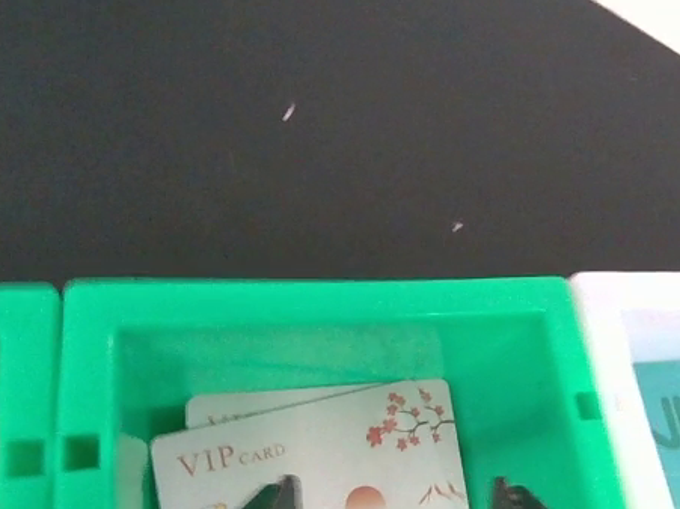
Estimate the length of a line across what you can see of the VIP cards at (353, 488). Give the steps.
True span ≈ 9.4 cm
Endpoints: (159, 503), (464, 480)
Apparent span = √((464 - 159)² + (503 - 480)²) = 306 px
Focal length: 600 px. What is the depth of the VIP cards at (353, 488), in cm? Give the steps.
Distance from the camera = focal length · true span / apparent span = 600 · 9.4 / 306 = 18.4 cm
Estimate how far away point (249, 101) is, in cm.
25.1
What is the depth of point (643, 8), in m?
0.351
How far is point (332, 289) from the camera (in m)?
0.137
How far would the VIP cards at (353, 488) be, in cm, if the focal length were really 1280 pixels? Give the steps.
Distance from the camera = focal length · true span / apparent span = 1280 · 9.4 / 306 = 39.3 cm
